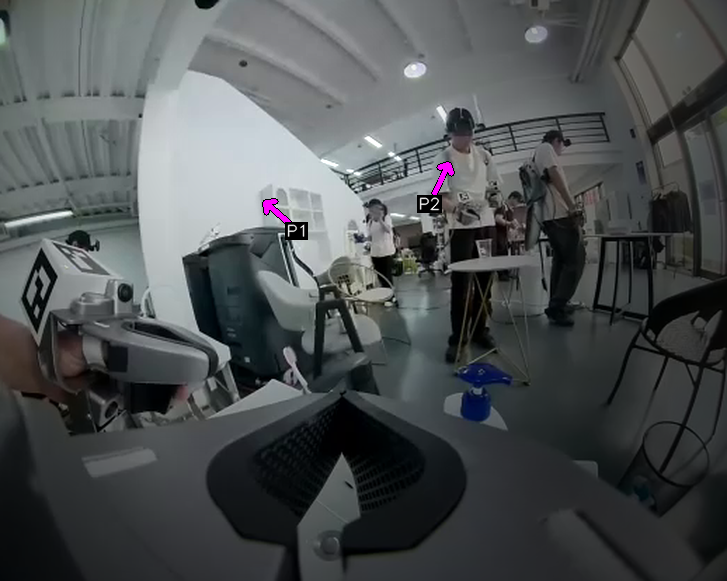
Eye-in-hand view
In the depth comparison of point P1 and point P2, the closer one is point P2.
